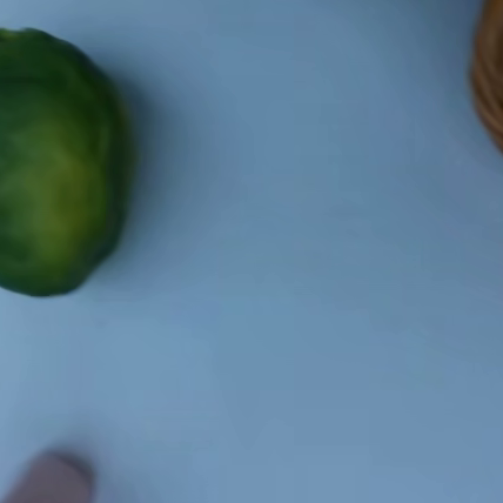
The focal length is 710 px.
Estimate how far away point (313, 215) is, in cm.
26.8
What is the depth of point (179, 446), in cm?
26.9
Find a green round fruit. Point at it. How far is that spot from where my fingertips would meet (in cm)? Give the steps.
Where the fingertips would meet: at (244, 407), depth ≈ 12.0 cm
Green round fruit: at (34, 153), depth ≈ 21.3 cm
Ahead = object depth − fingertip depth = 21.3 − 12.0 = 9.3 cm
Right of the fingertips ≈ -5.9 cm
Down from the fingertips ≈ -5.2 cm
Straight-line distance = √(ahead² + right² + down²) = √(9.3² + (-5.9)² + (-5.2)²) = 12.2 cm
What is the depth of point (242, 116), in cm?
26.9
